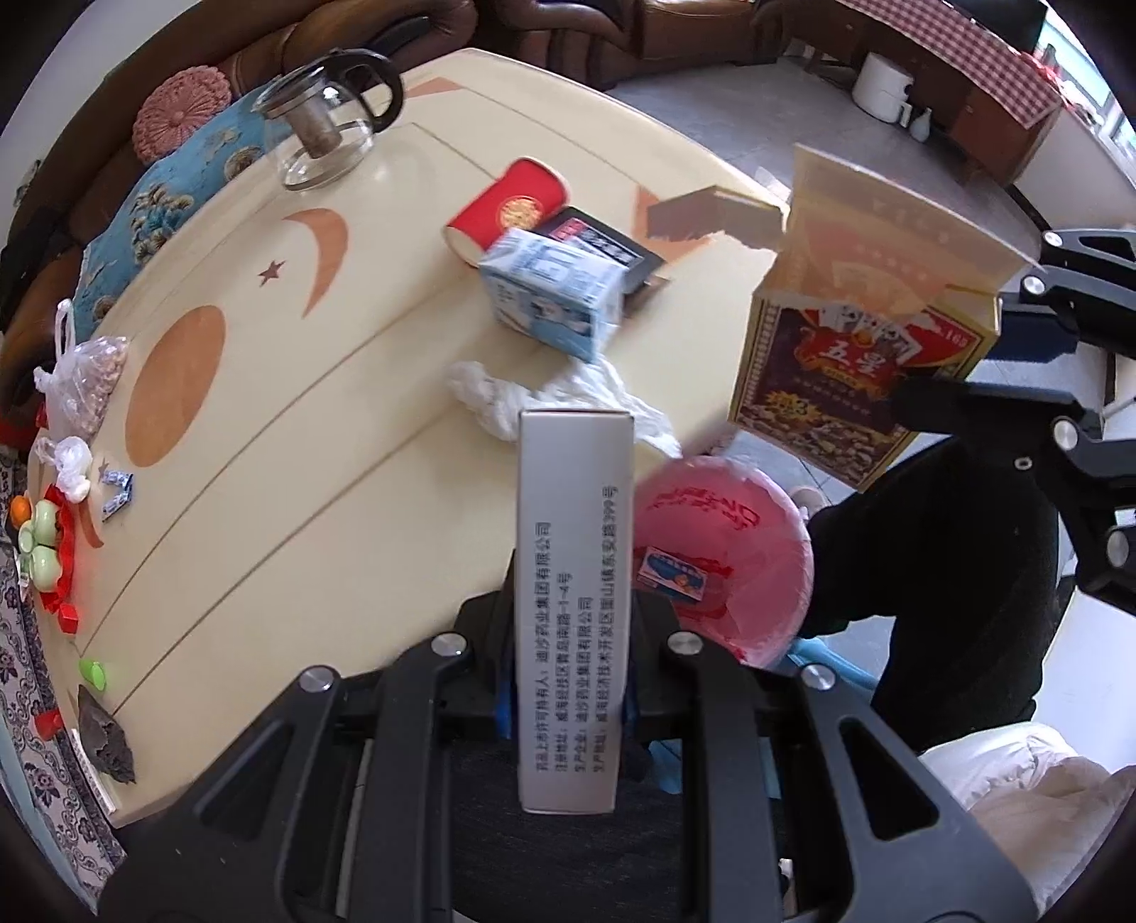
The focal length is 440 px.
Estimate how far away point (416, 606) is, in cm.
25.8
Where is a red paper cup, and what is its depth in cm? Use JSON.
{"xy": [508, 210], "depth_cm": 28.4}
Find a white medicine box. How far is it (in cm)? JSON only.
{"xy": [574, 604], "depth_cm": 7.2}
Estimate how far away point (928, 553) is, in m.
0.30
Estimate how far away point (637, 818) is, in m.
0.21
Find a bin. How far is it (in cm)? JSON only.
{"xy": [725, 561], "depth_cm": 64.9}
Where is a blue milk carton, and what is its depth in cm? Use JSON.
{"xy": [554, 299], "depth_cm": 24.4}
